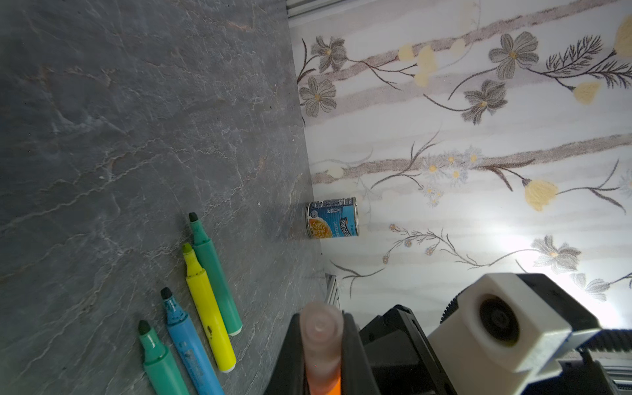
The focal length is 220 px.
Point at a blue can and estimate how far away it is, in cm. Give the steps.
Pixel: (332, 219)
Opposite edges: (330, 200), (333, 237)
Apparent span = √((333 - 330)² + (237 - 200)²) = 37 px
Actual span ≈ 7.9 cm
Distance from the camera = focal length × actual span / apparent span = 220 × 7.9 / 37 = 47.0 cm
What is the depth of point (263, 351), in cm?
28.1
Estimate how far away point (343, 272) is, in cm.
71.3
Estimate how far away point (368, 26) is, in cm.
56.4
